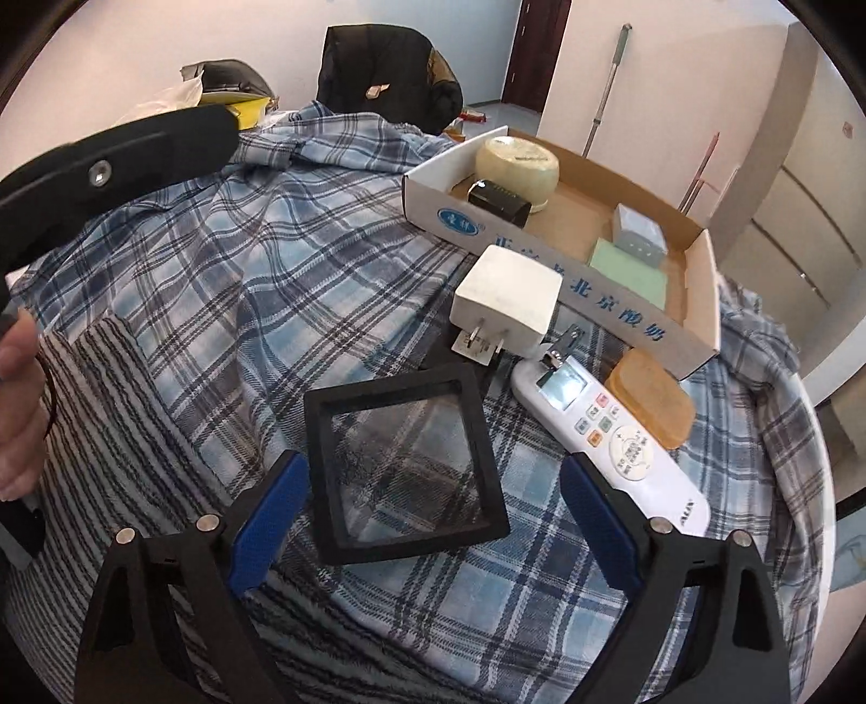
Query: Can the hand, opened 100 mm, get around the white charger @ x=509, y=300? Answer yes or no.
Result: Yes
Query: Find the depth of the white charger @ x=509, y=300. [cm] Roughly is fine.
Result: 15 cm
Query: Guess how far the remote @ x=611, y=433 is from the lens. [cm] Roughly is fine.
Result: 14 cm
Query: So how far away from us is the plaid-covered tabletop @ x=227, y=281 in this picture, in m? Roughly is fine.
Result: 0.19 m
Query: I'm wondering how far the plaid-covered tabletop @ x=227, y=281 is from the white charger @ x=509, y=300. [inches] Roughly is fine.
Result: 7 in
